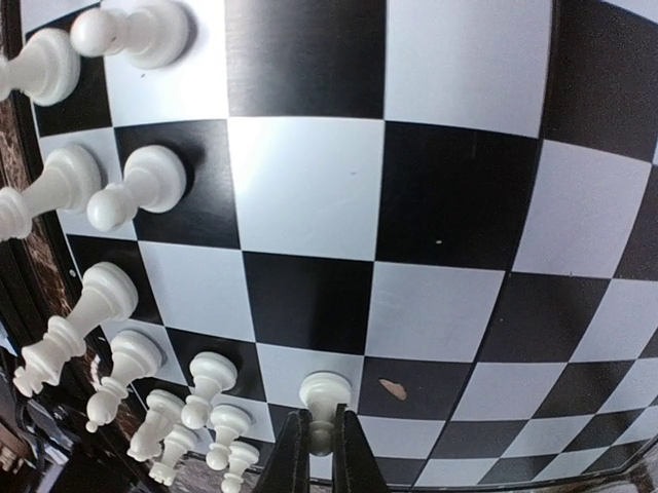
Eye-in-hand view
Point 619,331 sits eight centimetres from the camera.
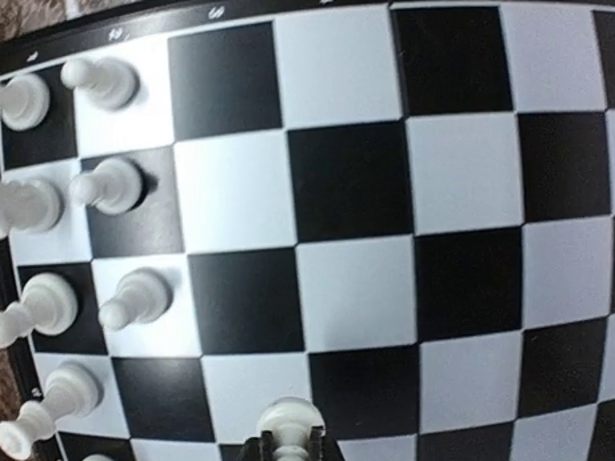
Point 322,383 sits thirteen centimetres from the camera.
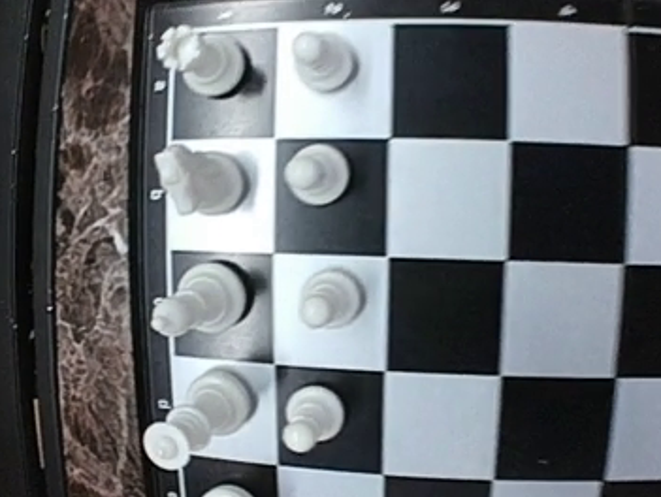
Point 44,270 sits twenty-one centimetres from the camera.
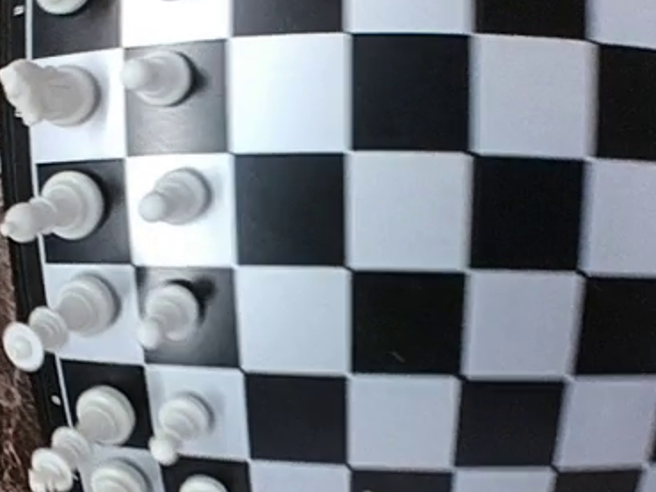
Point 443,71 sits fifteen centimetres from the camera.
